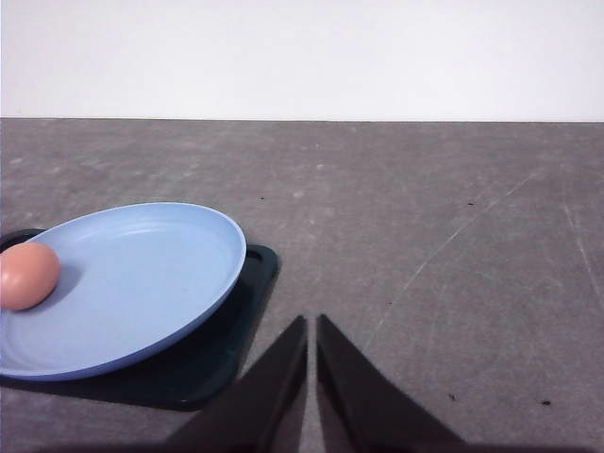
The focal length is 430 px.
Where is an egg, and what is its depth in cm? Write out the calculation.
Position in the image: (27, 274)
Edges: (30, 242), (30, 308)
Size in the image = 308 - 242 = 66 px
Physical size ≈ 5.1 cm
Depth = focal length × physical size / size in the image = 430 × 5.1 / 66 = 33.2 cm
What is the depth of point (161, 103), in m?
0.730
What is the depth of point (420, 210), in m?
0.443
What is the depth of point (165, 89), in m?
0.716
